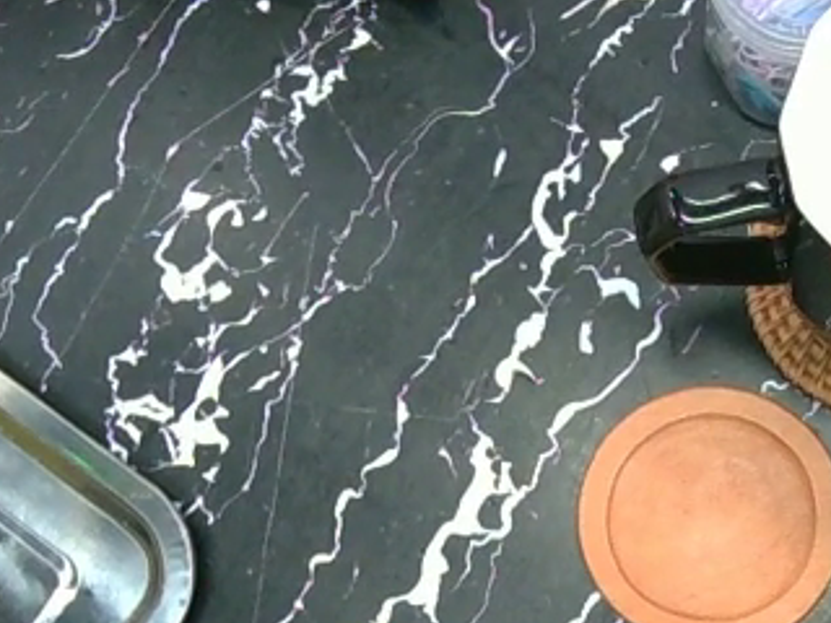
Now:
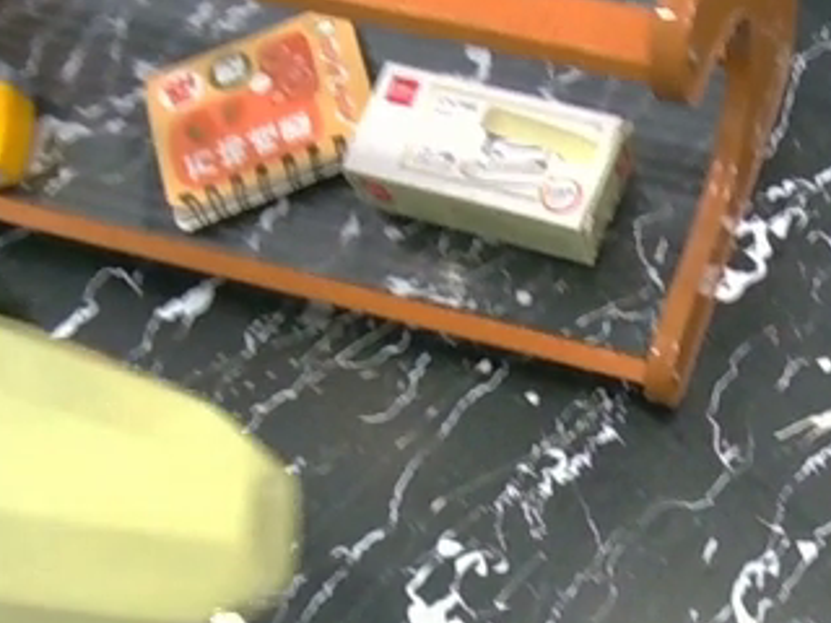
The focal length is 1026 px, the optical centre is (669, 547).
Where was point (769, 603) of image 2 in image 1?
[575, 215]
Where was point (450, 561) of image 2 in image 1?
[199, 216]
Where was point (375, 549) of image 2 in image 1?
[106, 213]
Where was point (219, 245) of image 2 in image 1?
out of view
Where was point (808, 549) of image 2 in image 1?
[613, 147]
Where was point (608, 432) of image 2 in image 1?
[362, 36]
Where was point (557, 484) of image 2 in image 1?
[309, 107]
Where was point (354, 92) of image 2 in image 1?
out of view
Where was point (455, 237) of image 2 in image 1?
out of view
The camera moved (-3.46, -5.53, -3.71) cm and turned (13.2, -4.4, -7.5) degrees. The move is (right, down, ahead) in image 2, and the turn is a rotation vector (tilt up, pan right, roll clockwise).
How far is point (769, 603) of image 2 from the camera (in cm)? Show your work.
Same point in image 1: (575, 215)
Lens distortion: small
Corrected for the turn = (575, 215) rotated by (-13.2, 4.4, 7.5) degrees = (684, 458)
Shift in y = 458 - 603 = -145 px
Pixels from centre = 458 - 547 = -89 px
Depth = (focal length * move down - pixels from centre * move ahead) / shift = (1026 * (-5.53) - (-89) * (-3.71)) / (-145) = (-5673.78 - 330.19) / (-145) = -6003.97 / (-145) = 41.4 cm
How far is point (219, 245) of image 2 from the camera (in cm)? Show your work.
Same point in image 1: out of view, so can't triangulate
Depth by eye: about 47.2 cm
